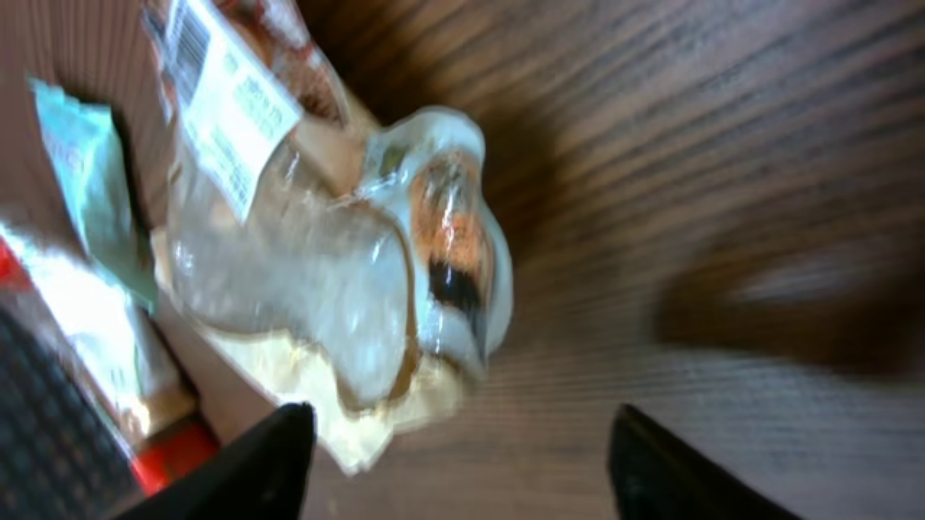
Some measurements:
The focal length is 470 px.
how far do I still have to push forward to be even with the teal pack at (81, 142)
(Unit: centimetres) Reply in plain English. The approach-axis offset between the TCP and the teal pack at (81, 142) is 16.7 cm.
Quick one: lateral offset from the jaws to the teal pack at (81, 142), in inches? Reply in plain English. For the fingers to line up with the teal pack at (81, 142), the hand should shift 7.6 in to the left.
